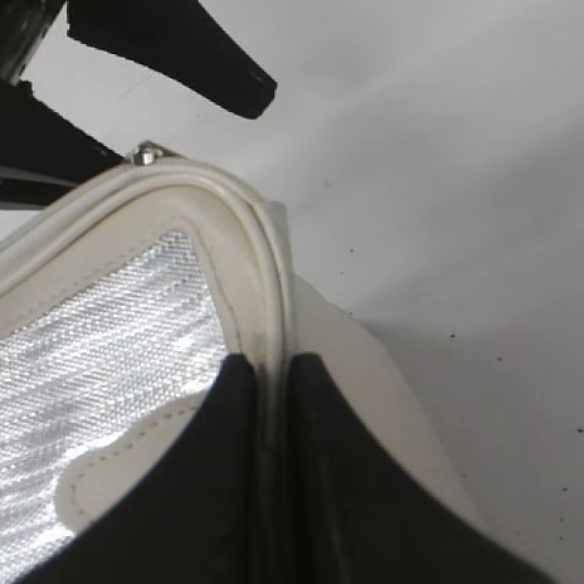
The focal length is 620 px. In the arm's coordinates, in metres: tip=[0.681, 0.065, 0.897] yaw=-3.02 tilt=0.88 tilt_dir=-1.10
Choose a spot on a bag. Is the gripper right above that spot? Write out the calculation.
Bag: at (66, 365)
Spot straight below the gripper: (396, 461)
Error right in the image ≈ -0.053 m
Error up in the image ≈ 0.014 m
Image right, in the arm's axes = (cos(yaw), sin(yaw)) = (cos(-3.02), sin(-3.02)) = (-0.993, -0.121)
Image up, in the arm's axes = (-sin(yaw), cos(yaw)) = (0.121, -0.993)
Move = error right × image right + error up × image up = -0.053 × (-0.993, -0.121) + 0.014 × (0.121, -0.993) = (0.054, -0.007) m
Target = tip + move = (0.681, 0.065) + (0.054, -0.007) = (0.735, 0.058) m
Distance to move = √(0.054² + (-0.007)²) = 0.054 m
Lined up (within 0.02 m)? 0.054 ≥ 0.02, so no
